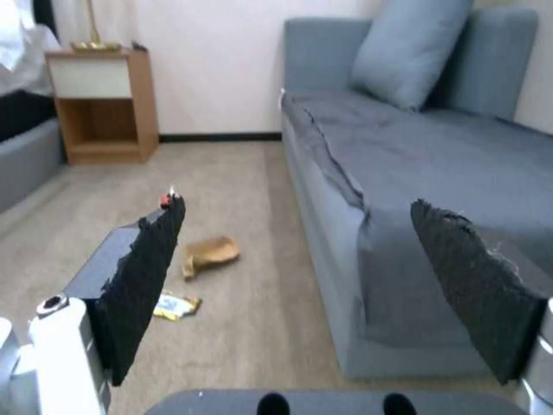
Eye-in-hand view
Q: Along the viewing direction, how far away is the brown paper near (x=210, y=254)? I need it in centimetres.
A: 86.9 cm from the camera.
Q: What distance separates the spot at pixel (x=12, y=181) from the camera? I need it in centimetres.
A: 115.3 cm from the camera.
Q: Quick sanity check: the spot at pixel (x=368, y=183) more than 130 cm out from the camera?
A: no
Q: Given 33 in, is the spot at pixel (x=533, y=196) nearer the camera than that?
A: yes
